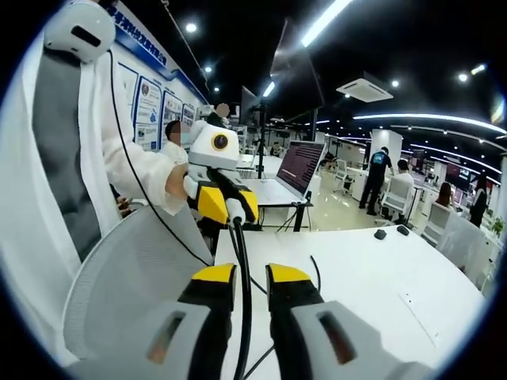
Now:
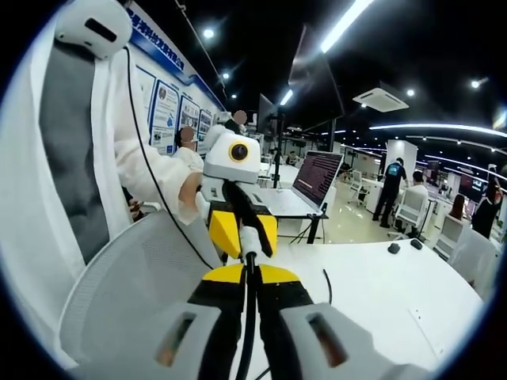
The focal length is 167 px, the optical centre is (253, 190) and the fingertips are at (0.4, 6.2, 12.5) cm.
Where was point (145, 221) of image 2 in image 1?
[134, 216]
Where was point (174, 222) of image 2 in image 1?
[160, 219]
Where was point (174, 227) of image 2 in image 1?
[161, 221]
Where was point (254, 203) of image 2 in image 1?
[236, 184]
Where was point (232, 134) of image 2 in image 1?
[214, 126]
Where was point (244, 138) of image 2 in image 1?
[224, 130]
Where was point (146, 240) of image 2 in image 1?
[136, 234]
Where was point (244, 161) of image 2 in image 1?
[225, 150]
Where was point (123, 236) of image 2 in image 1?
[114, 232]
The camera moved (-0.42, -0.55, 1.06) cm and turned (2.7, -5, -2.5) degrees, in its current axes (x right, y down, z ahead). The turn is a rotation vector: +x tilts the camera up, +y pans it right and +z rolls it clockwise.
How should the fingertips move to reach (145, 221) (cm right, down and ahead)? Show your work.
Match in image 1: (134, 216)
Lens distortion: too large to triangulate
Depth by eye: about 25.9 cm
Right of the camera: about -19.9 cm
Down from the camera: about 5.6 cm
From the fingertips = (right, down, depth) - fingertips = (-19.9, 5.6, 25.9) - (0.4, 6.2, 12.5) = (-20.3, -0.6, 13.4) cm
Between the fingers? no
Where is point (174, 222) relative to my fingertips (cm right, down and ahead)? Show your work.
Match in image 1: (160, 219)
Lens distortion: too large to triangulate
Depth by eye: about 31.9 cm
Right of the camera: about -16.4 cm
Down from the camera: about 6.5 cm
From the fingertips = (right, down, depth) - fingertips = (-16.4, 6.5, 31.9) - (0.4, 6.2, 12.5) = (-16.8, 0.3, 19.4) cm
Between the fingers? no
